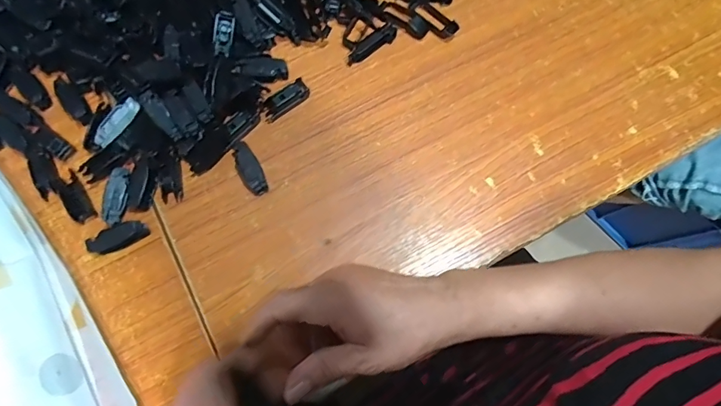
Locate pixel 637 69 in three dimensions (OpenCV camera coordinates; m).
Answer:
(0.267, -0.129, 0.403)

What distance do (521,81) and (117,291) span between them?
0.414 metres

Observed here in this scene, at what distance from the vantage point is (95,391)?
0.335 meters

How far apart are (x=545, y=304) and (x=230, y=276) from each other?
250 millimetres

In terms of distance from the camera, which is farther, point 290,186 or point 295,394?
point 290,186

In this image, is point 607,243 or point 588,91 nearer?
point 588,91

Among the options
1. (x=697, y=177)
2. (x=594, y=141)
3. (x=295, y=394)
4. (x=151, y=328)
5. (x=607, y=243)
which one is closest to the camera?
(x=295, y=394)

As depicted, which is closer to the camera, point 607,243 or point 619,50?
point 619,50

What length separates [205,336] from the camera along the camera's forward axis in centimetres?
34.9

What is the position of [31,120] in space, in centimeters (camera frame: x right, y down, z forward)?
(-31.0, -7.8, 39.4)

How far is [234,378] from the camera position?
272 mm

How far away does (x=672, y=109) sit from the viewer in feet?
1.287

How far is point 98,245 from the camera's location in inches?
13.99

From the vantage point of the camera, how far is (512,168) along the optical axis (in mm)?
383

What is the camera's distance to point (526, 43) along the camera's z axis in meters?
0.416

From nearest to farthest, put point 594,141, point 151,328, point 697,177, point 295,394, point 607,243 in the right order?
point 295,394
point 151,328
point 594,141
point 697,177
point 607,243

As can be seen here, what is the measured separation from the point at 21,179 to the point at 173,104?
0.531 ft

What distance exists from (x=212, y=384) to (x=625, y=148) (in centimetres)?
39.3

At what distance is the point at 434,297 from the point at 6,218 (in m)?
0.370

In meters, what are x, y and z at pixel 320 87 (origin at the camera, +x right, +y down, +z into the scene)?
(-0.039, -0.114, 0.411)

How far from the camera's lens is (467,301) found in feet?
0.910

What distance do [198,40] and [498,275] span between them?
328mm

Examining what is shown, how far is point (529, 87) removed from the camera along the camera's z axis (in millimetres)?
402
